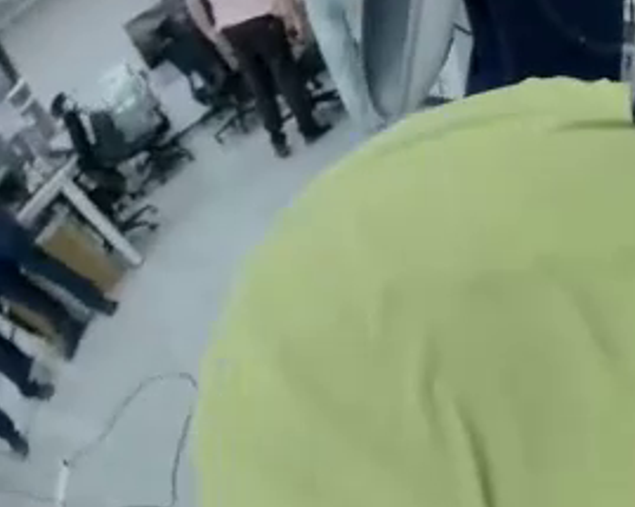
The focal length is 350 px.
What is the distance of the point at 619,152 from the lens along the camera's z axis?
183 mm

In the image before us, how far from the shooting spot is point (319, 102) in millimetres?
2824

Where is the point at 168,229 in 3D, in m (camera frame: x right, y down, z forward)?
(-1.018, -0.183, 2.695)

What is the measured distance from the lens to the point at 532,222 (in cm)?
18.5

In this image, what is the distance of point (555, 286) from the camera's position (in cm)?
15.4

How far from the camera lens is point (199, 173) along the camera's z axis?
3359mm

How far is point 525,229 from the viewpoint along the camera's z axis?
184 millimetres

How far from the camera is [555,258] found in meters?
0.16

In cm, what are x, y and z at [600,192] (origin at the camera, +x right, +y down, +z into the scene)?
(16.0, -4.8, 17.2)

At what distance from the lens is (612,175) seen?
0.17m

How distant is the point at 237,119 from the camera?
3.77 m

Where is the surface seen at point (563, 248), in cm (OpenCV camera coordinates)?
(12.8, -0.9, 16.4)
